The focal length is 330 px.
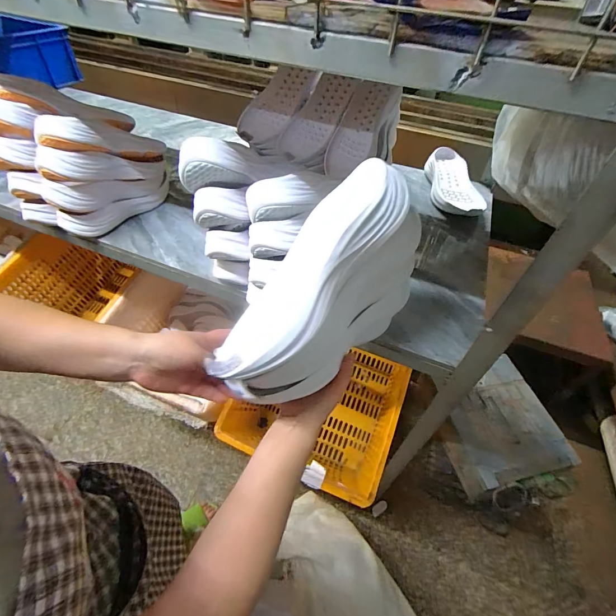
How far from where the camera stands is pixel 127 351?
363mm

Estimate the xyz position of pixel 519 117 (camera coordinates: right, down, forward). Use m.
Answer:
(0.458, -0.413, 0.696)

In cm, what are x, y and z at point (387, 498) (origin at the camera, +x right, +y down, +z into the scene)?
(29.4, 69.7, 124.9)

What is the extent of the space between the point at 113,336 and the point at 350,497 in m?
0.738

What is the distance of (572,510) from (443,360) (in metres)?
1.283

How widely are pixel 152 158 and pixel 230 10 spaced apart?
1.606 feet

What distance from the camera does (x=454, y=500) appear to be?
1.235 metres

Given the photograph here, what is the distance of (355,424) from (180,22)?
4.090 ft

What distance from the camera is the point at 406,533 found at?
1177 mm

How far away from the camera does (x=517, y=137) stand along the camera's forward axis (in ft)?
2.370

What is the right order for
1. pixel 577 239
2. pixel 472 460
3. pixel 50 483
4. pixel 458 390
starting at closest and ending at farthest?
pixel 50 483 → pixel 577 239 → pixel 458 390 → pixel 472 460

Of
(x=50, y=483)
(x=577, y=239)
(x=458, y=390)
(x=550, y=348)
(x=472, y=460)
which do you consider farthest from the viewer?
(x=550, y=348)

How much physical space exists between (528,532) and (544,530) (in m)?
0.053

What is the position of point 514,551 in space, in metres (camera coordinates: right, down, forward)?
(0.721, 0.845, 1.190)

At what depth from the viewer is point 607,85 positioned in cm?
23.1

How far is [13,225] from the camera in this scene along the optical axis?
1.503 metres

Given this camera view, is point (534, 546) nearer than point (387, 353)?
No

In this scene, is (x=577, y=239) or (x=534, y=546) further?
(x=534, y=546)

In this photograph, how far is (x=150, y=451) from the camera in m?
1.318

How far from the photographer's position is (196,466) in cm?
128.1

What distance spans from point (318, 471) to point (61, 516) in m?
0.732

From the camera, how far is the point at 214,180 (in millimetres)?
471

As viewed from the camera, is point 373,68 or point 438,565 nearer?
point 373,68
